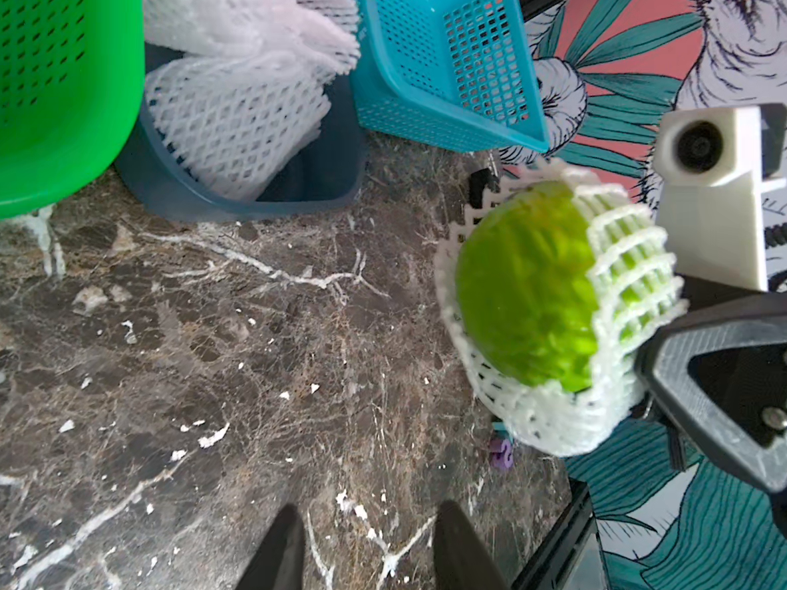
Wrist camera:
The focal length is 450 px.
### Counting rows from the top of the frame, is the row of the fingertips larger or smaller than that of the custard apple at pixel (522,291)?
The row number is larger for the fingertips.

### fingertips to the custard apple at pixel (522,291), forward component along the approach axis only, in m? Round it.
About 0.07 m, forward only.

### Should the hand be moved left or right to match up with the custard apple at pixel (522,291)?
The custard apple at pixel (522,291)? right.

